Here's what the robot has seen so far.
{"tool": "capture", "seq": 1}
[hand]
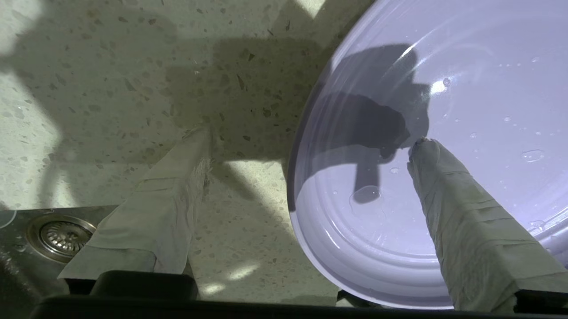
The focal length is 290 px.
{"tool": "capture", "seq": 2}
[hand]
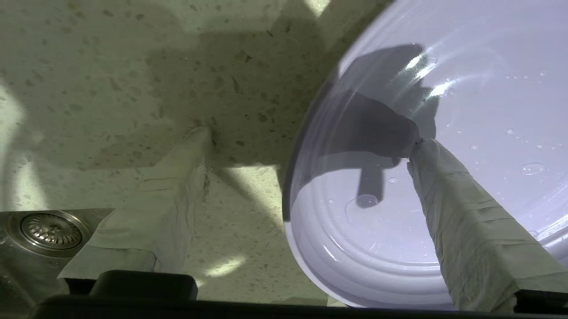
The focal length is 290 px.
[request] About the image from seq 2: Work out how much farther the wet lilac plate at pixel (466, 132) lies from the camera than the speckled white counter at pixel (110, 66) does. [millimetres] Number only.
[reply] 26
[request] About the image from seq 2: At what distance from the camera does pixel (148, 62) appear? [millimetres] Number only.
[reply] 108
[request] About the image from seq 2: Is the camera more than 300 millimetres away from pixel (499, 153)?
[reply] no
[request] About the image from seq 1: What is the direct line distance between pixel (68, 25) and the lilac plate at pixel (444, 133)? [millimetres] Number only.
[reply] 168
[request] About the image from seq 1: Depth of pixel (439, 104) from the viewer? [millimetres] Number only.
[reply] 132
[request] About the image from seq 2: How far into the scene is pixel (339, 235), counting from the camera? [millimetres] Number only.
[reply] 160
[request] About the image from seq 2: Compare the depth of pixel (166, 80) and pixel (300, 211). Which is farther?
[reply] pixel (300, 211)
